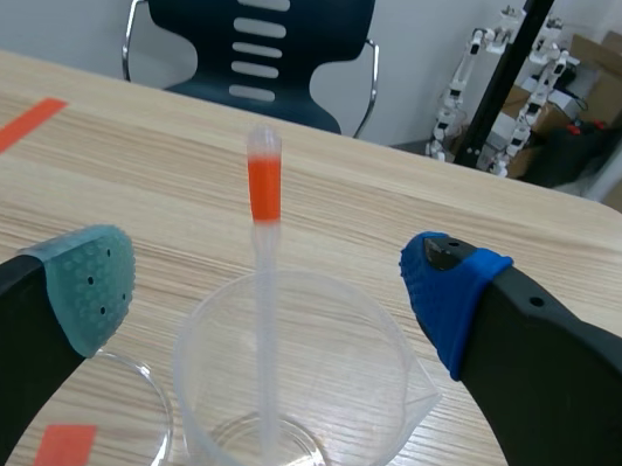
Is pixel (600, 116) less than 400 cm out from the lens? Return JSON.
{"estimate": true}
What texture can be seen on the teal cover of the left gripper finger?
It is covered in small raised bumps.
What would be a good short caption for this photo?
Robot gripper over a tabletop lab setup
Can you tell how far the dropper at pixel (264, 307) is from the camera in cm? Return JSON.
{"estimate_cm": 16.7}
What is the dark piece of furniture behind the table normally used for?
Sitting on
How far is pixel (236, 138) from where the picture was taken in cm? Return JSON.
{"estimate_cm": 40.5}
